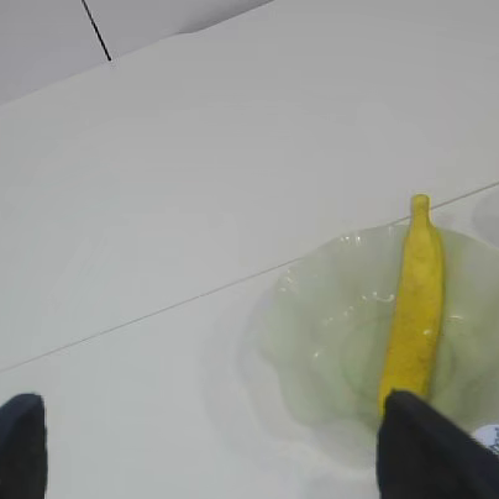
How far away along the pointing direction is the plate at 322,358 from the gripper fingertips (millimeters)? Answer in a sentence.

Measured along the approach axis, the fingertips are short of the plate at 322,358 by 380 millimeters.

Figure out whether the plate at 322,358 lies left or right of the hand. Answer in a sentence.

The plate at 322,358 is positioned to the gripper's right.

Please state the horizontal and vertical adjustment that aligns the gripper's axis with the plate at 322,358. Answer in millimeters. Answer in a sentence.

To center the plate at 322,358 on the tool axis, the gripper moves 105 millimeters to the right and 191 millimeters down.

